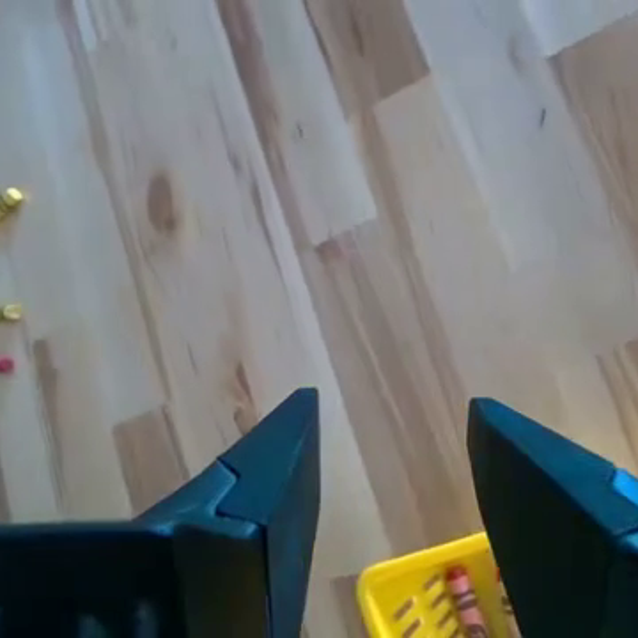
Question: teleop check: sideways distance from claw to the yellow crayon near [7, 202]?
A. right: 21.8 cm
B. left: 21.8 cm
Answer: B

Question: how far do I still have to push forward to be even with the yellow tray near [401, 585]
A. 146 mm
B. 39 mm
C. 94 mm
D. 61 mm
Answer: D

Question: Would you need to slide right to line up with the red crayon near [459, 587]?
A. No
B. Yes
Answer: B

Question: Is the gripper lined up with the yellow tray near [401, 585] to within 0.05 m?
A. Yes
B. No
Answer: B

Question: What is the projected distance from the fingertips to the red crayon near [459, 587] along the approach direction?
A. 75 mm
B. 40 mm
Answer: A

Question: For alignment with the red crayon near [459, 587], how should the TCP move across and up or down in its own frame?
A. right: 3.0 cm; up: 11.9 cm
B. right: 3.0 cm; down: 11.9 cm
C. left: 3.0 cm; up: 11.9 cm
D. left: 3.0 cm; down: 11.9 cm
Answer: B

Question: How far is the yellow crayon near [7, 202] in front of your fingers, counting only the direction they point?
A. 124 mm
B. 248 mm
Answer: B

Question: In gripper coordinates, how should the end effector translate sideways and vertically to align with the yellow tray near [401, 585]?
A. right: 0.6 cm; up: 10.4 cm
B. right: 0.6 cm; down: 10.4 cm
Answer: B

